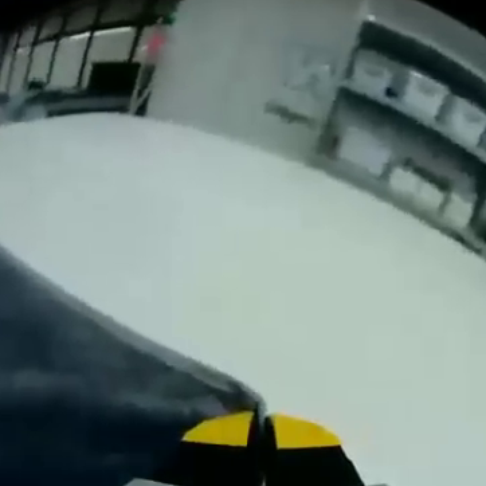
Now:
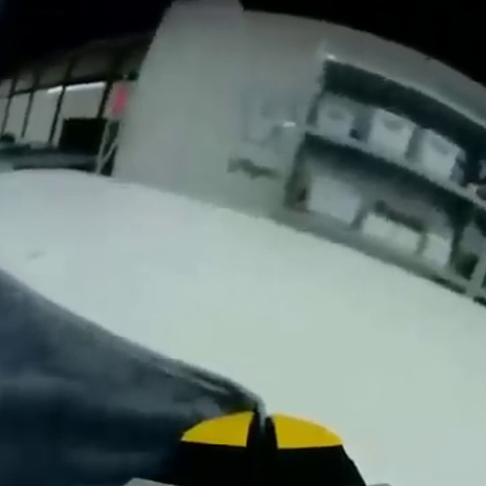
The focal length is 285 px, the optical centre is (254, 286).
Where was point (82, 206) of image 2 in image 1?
[156, 146]
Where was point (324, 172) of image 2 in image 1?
[357, 124]
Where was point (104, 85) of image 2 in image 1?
[133, 30]
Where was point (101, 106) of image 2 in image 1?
[132, 50]
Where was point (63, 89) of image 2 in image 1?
[91, 34]
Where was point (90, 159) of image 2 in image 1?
[123, 101]
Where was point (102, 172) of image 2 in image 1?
[136, 114]
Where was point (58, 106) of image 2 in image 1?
[85, 52]
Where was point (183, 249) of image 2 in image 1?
[251, 183]
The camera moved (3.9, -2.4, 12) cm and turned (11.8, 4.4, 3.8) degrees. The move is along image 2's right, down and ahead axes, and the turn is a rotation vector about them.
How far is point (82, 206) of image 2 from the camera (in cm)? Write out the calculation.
Same point in image 1: (156, 146)
Lens distortion: too large to triangulate
Depth by eye ~ 40.5 cm
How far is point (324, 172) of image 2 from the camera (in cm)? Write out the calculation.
Same point in image 1: (357, 124)
Lens distortion: too large to triangulate
Depth by eye ~ 219.6 cm
